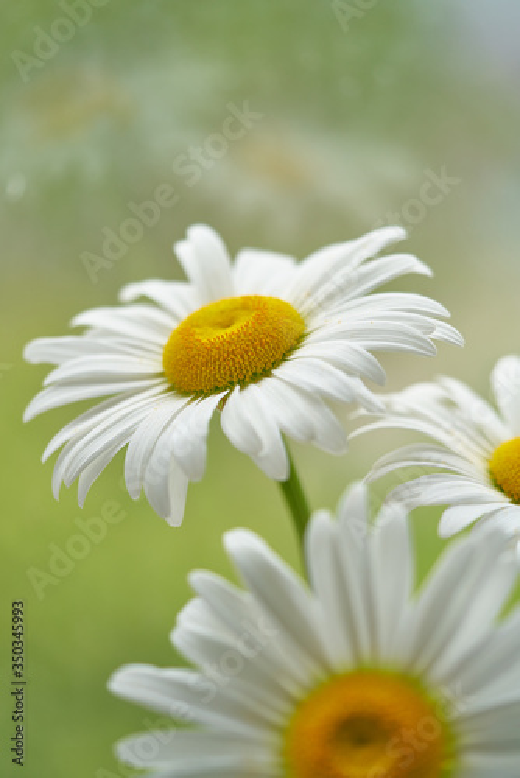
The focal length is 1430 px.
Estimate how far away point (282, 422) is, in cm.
16.9
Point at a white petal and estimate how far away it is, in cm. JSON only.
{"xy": [187, 697], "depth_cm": 14.8}
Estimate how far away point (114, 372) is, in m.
0.20
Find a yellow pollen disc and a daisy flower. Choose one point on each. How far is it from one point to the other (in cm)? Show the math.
Yellow pollen disc: pixel (231, 343), depth: about 18.6 cm
Daisy flower: pixel (231, 360), depth: about 18.6 cm
Gap across the image: about 0.2 cm
Depth gap = 18.6 - 18.6 = 0.0 cm
Total distance = sqrt(gap across the image^2 + depth gap^2) = sqrt(0.2^2 + 0.0^2) = 0.2 cm
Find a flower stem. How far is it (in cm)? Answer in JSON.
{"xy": [296, 500], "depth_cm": 18.1}
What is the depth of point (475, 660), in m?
0.15
